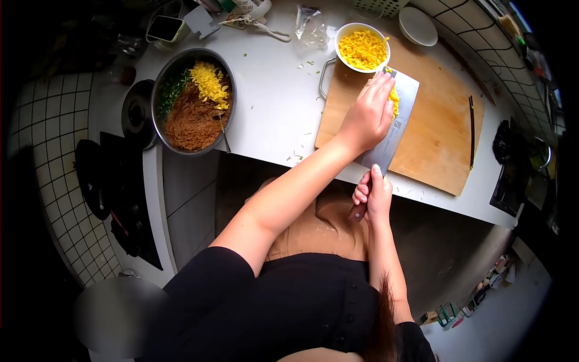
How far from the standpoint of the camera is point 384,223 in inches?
13.02

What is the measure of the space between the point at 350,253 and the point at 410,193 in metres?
0.291

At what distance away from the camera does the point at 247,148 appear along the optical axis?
1.624 feet

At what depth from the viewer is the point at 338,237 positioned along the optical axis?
0.392m

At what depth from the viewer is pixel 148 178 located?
1.845 feet

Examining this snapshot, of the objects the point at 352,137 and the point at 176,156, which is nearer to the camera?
the point at 352,137

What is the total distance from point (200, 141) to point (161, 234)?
0.514m

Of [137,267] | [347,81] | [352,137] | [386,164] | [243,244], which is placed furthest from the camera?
[137,267]

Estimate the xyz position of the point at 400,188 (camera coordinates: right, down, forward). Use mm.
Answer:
(341, 30, 484)

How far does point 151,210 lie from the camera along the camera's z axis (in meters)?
0.615

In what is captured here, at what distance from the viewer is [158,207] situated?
60.2cm

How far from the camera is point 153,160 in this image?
1.752ft

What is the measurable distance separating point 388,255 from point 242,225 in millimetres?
293

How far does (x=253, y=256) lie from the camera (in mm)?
239

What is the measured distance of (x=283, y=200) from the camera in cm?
30.3

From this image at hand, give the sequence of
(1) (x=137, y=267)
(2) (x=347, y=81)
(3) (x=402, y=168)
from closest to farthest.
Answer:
(2) (x=347, y=81) < (3) (x=402, y=168) < (1) (x=137, y=267)

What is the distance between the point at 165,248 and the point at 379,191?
864mm

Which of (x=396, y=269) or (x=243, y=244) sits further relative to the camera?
(x=396, y=269)

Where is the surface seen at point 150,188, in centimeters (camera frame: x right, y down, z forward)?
(-52.5, 3.7, 57.5)

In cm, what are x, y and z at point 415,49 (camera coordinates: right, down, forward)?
(35.1, -35.2, 31.7)

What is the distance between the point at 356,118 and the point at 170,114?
501mm

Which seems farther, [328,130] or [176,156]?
[176,156]

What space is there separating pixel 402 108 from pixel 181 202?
89.2 cm
